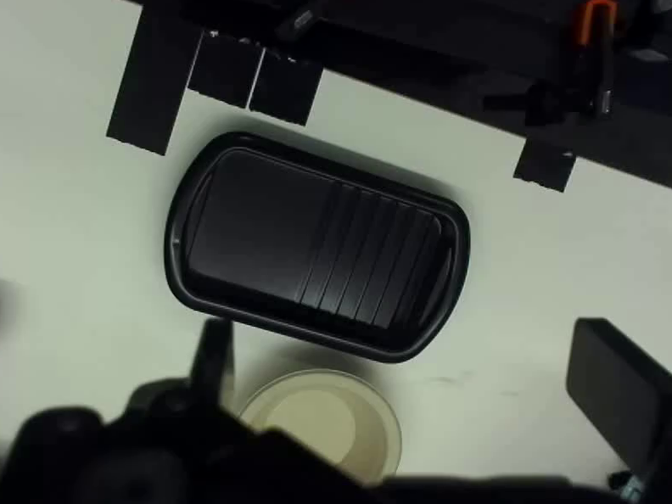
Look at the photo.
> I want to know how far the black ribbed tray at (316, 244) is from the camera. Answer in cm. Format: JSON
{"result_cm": 54.7}
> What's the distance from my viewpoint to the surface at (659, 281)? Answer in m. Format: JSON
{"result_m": 0.617}
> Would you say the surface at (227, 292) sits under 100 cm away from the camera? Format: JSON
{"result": true}
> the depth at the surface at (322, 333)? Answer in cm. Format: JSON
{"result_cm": 54.6}
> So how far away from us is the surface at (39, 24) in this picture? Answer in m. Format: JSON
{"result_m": 0.471}
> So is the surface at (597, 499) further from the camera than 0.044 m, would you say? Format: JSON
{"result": true}
